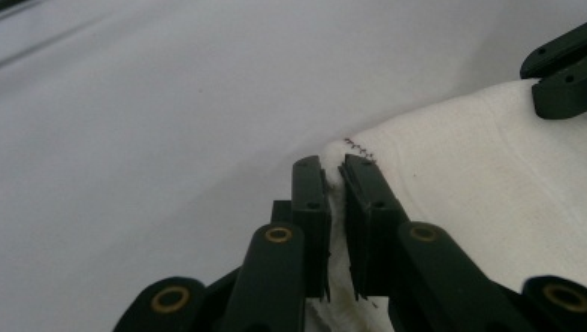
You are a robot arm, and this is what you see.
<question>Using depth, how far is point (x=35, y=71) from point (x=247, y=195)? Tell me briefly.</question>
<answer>Best guess: 9.9 centimeters.</answer>
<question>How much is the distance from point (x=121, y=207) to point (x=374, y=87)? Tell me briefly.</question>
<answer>Close to 11.5 centimeters.</answer>
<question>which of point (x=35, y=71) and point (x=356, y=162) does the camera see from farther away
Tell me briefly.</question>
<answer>Farther: point (x=35, y=71)</answer>
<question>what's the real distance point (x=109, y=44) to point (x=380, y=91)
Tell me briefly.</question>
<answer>roughly 12.1 centimeters</answer>
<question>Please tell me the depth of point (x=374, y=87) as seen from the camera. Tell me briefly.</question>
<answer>Depth: 15.0 centimeters.</answer>
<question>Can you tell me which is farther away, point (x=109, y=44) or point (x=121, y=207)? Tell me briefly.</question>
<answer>It would be point (x=109, y=44).</answer>
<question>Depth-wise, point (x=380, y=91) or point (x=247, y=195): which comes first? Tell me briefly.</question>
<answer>Point (x=247, y=195) is closest.</answer>
